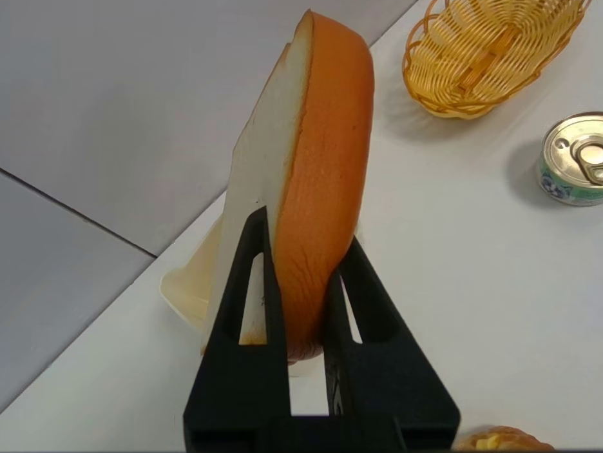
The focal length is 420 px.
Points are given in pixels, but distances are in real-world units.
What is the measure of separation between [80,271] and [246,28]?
0.863 ft

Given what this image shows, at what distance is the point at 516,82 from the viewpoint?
38.0 centimetres

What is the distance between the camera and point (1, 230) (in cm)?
28.4

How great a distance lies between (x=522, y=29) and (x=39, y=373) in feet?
1.95

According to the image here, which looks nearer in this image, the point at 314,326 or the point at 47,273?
the point at 314,326

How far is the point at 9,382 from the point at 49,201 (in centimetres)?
23.0

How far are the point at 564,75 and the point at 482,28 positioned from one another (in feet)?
0.28

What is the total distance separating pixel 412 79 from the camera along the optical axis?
390 mm

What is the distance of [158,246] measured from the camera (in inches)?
16.84

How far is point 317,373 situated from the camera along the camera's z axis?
0.35 meters

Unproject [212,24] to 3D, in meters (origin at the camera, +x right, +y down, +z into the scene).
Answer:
(-0.068, -0.152, 0.309)

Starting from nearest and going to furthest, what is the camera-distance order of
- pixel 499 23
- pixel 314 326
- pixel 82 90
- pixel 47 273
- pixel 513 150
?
pixel 314 326 → pixel 82 90 → pixel 47 273 → pixel 513 150 → pixel 499 23

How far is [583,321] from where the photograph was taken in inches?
12.80

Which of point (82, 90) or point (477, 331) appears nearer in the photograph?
point (82, 90)

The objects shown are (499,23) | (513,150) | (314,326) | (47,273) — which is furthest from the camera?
(499,23)

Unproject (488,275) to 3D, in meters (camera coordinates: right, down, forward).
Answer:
(0.151, 0.040, 0.354)

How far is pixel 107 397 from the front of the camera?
1.281ft

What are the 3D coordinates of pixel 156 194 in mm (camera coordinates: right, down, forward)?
(-136, -30, 379)

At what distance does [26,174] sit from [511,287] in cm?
37.5

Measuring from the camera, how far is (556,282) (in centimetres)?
34.0

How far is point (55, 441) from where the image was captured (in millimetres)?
384

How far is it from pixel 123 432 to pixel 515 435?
0.33 m
